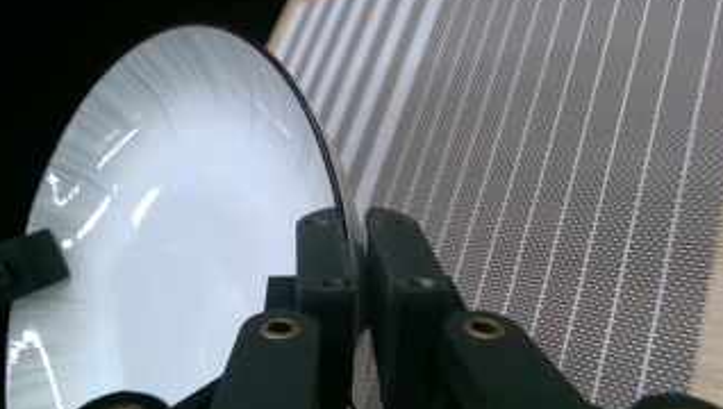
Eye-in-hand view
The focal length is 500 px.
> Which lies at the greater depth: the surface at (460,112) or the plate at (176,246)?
The surface at (460,112) is deeper.
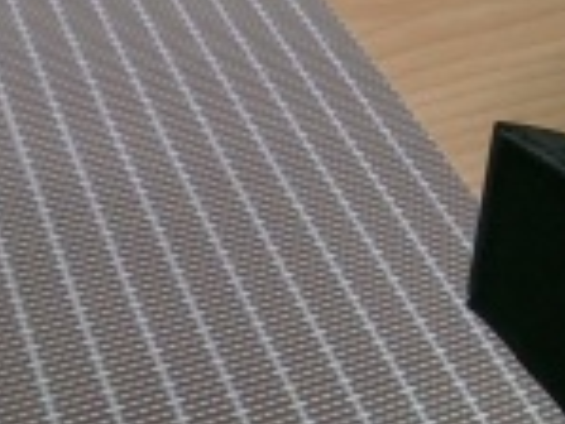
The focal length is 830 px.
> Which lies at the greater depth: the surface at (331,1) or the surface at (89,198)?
The surface at (331,1) is deeper.
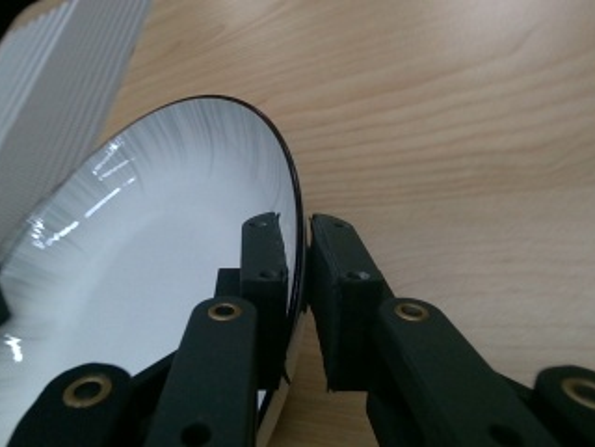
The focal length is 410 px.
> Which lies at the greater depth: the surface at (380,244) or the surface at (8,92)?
The surface at (8,92) is deeper.
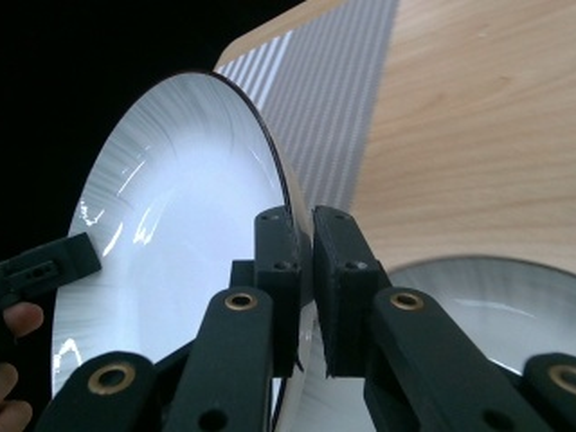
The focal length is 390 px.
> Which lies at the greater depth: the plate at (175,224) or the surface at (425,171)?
The surface at (425,171) is deeper.
